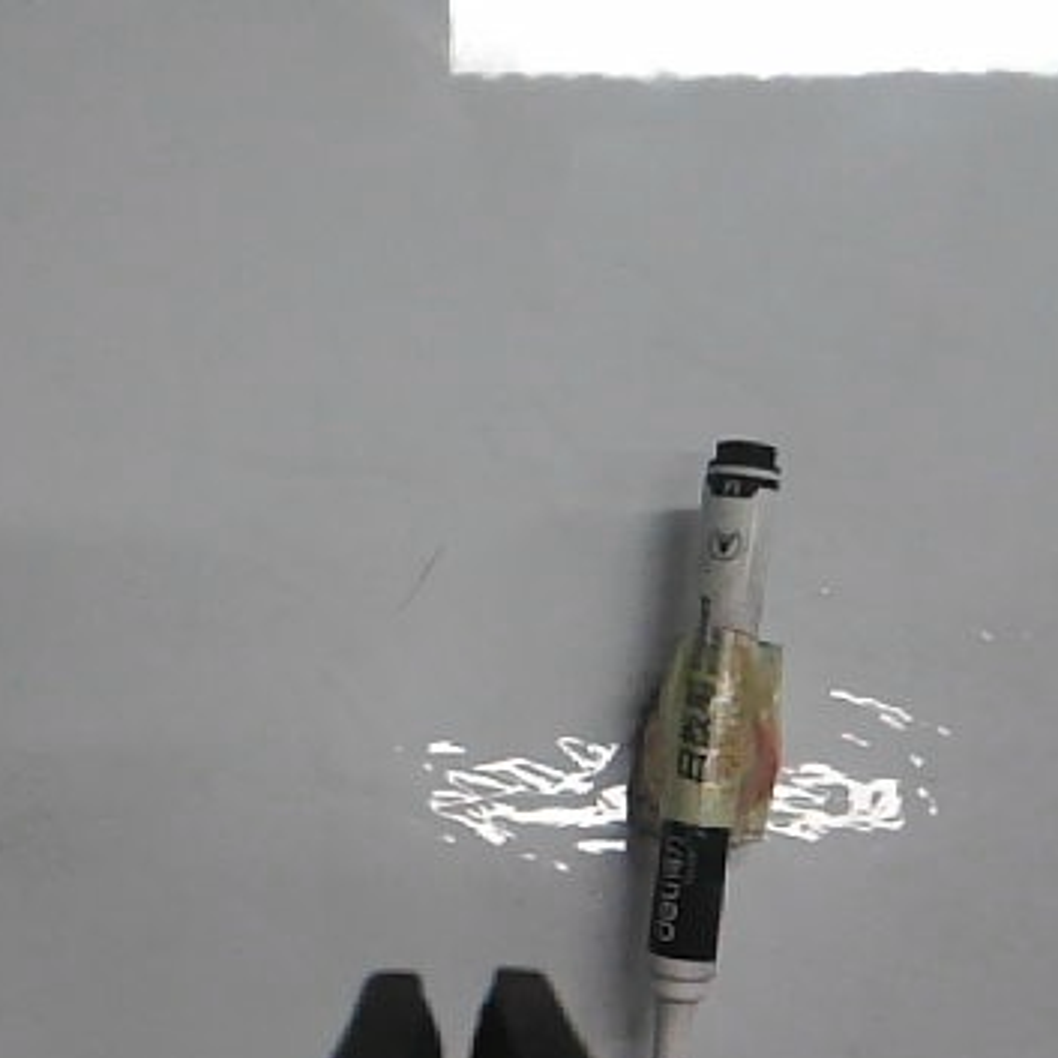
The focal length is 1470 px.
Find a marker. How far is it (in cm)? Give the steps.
Pixel: (714, 750)
Opposite edges: (705, 986), (729, 441)
Apparent size = √((729 - 705)² + (986 - 441)²) = 546 px
Real size ≈ 11.1 cm
Distance = focal length × real size / apparent size = 1470 × 11.1 / 546 = 29.9 cm
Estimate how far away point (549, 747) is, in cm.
32.3
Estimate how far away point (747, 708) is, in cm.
30.4
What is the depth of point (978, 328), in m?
0.33
